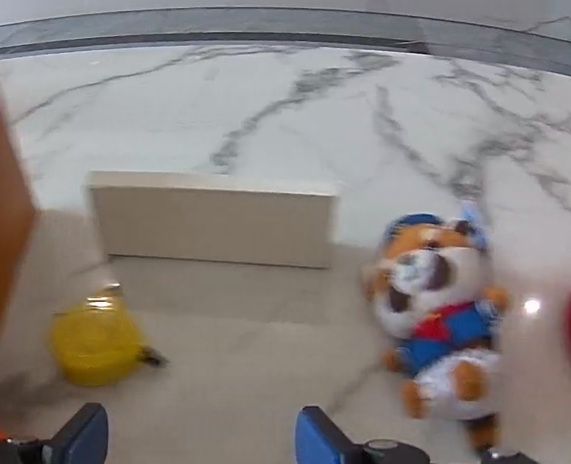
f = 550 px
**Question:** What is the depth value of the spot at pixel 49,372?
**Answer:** 29.1 centimeters

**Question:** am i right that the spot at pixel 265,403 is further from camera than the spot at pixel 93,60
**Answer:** No

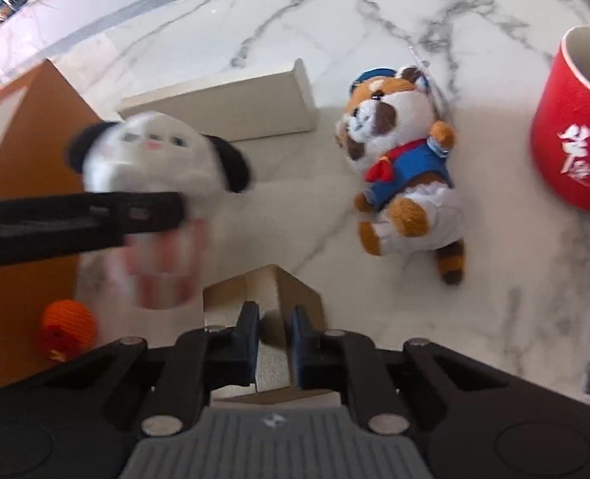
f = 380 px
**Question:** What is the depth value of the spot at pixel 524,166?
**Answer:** 22.4 centimeters

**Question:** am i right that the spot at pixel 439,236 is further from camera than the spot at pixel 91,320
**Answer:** No

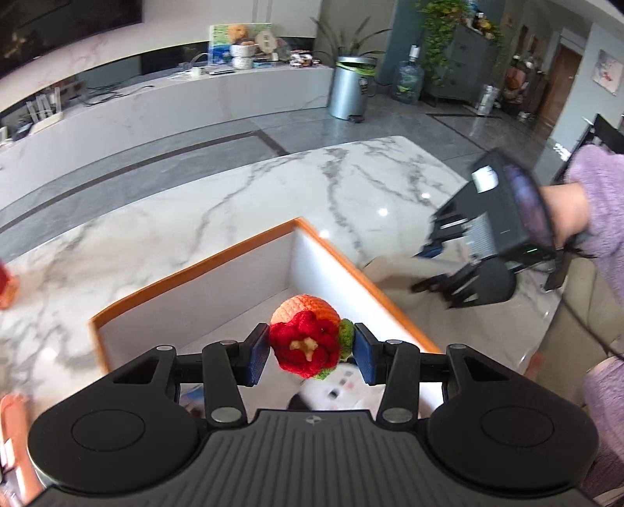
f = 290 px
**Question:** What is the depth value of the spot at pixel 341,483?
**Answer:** 4.0 centimeters

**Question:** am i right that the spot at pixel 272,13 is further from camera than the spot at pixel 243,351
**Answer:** Yes

